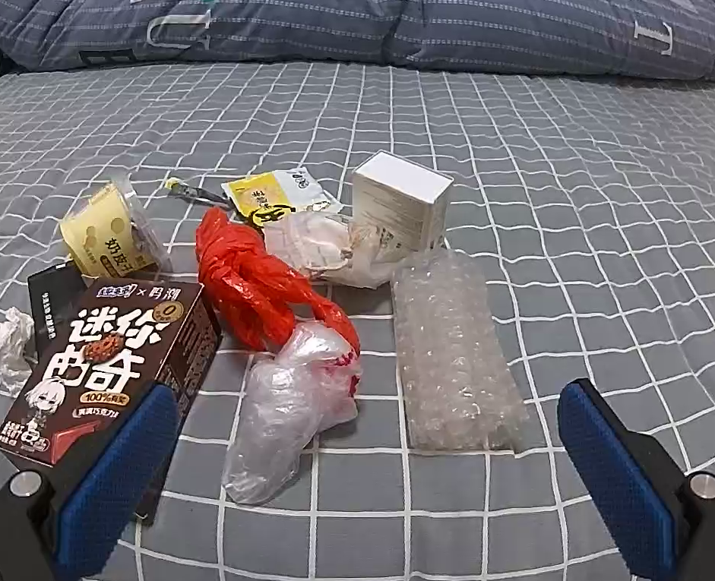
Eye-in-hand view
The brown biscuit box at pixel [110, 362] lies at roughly 23.4 cm from the camera.
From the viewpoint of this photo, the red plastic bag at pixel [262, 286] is 27.8 cm away.
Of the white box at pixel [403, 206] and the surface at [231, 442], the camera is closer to the surface at [231, 442].
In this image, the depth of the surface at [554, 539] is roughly 22.2 cm.
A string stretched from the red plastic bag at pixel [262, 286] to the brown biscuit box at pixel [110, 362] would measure 10.2 cm.
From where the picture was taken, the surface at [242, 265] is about 29.0 cm away.
